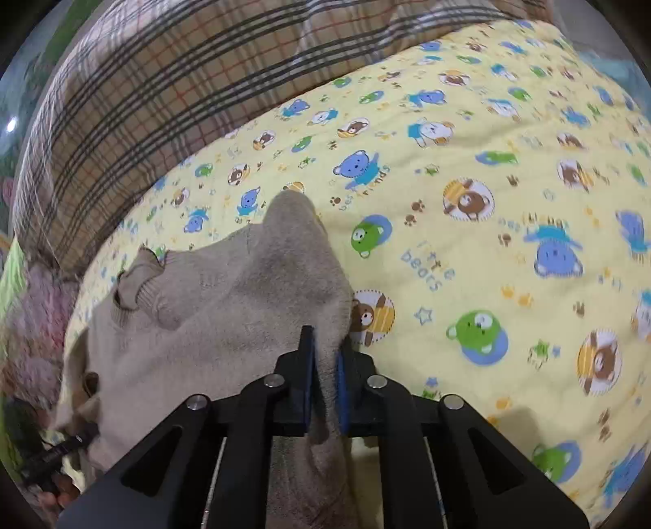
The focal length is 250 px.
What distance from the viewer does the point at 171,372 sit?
0.164 metres

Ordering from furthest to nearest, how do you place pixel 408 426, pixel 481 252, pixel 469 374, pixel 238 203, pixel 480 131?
pixel 238 203, pixel 480 131, pixel 481 252, pixel 469 374, pixel 408 426

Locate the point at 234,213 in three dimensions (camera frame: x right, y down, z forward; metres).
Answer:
(-0.091, -0.057, 0.242)

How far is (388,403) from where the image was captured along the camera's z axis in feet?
0.220

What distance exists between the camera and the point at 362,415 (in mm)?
67

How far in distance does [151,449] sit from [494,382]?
12.6 cm

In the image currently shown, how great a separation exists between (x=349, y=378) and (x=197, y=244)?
0.226m

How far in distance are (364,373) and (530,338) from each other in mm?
77

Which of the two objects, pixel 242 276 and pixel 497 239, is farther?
pixel 242 276

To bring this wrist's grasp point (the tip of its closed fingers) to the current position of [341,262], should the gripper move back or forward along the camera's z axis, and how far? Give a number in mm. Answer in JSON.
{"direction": "forward", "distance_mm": 23}

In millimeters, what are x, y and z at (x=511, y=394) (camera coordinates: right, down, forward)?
(79, 53, 73)

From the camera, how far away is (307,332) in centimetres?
10.9

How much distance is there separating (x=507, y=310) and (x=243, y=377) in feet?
0.474

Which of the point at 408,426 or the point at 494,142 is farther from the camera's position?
the point at 494,142

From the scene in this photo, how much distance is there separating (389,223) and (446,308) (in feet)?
0.204

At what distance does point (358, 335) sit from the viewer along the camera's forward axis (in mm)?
125

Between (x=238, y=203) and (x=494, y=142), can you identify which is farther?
(x=238, y=203)

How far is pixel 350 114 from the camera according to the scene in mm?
212

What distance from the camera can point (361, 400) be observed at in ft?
0.239

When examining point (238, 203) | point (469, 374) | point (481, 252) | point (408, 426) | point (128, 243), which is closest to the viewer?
point (408, 426)

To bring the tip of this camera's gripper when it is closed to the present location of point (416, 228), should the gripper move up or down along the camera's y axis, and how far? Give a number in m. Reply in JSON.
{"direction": "up", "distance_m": 0.060}

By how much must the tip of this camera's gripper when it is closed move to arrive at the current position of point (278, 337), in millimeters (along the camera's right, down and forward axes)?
(-25, 1, 2)

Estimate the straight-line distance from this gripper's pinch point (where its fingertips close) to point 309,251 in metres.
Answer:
0.046

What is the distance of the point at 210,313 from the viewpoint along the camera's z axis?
6.49 inches

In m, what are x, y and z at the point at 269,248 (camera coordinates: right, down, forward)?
(-0.029, -0.011, 0.136)

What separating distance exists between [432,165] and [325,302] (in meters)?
0.114

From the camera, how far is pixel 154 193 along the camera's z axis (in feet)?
1.027
